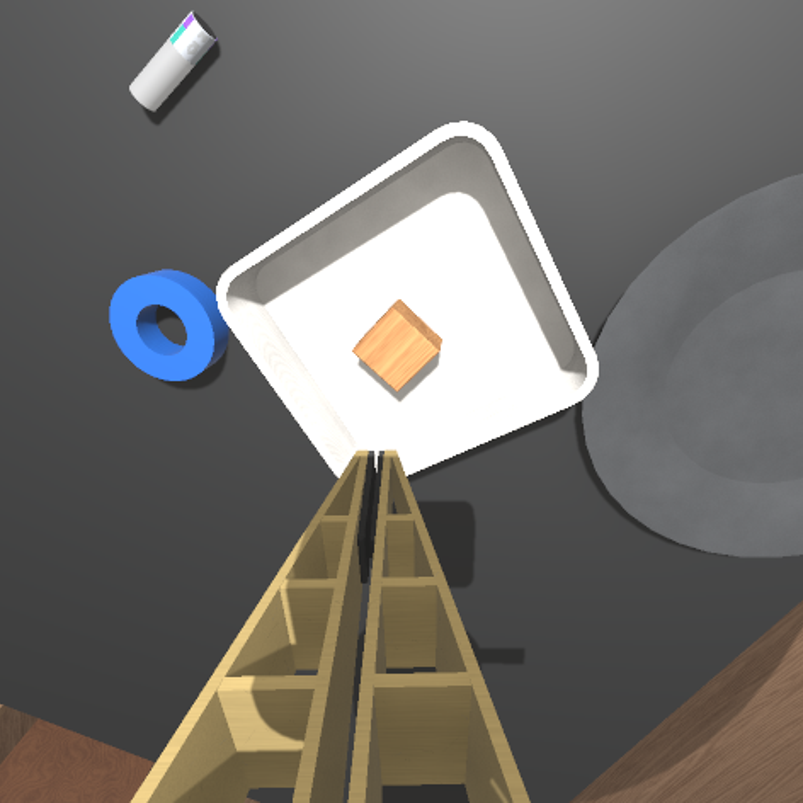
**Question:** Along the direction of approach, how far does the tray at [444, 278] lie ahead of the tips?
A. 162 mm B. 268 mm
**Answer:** A

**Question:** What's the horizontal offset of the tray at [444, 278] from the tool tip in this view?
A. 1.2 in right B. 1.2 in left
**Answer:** A

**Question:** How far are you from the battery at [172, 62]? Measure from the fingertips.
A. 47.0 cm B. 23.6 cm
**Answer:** B

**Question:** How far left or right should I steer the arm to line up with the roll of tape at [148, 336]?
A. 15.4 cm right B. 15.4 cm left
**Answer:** B

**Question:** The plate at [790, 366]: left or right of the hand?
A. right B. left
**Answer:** A

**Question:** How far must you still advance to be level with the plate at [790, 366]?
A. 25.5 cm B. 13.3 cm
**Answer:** B

